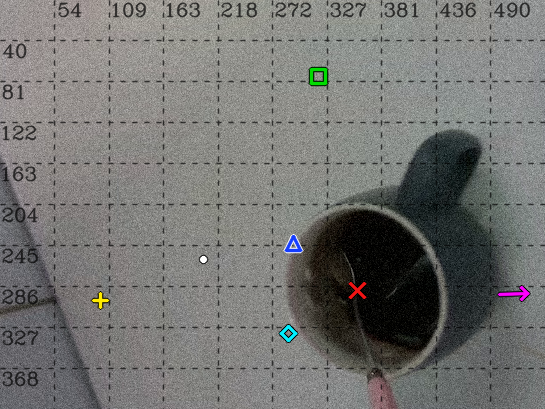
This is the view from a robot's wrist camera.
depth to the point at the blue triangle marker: 0.359 m
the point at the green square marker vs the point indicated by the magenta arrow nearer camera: the point indicated by the magenta arrow
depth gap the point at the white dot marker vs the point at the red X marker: 0.098 m
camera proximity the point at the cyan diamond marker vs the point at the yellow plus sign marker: the point at the cyan diamond marker
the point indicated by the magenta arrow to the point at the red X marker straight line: 0.087 m
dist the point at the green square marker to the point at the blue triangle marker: 0.110 m
